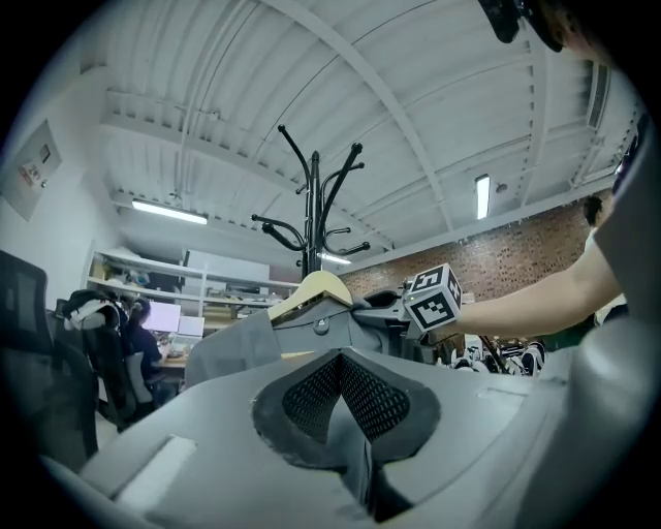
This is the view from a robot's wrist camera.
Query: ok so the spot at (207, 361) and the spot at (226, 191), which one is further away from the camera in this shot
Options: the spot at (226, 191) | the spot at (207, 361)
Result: the spot at (226, 191)
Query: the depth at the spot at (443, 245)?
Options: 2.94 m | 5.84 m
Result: 2.94 m
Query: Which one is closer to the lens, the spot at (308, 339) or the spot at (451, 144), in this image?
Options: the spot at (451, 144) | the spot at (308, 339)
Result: the spot at (308, 339)
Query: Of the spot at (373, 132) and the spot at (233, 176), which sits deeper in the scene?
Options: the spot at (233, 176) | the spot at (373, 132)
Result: the spot at (233, 176)
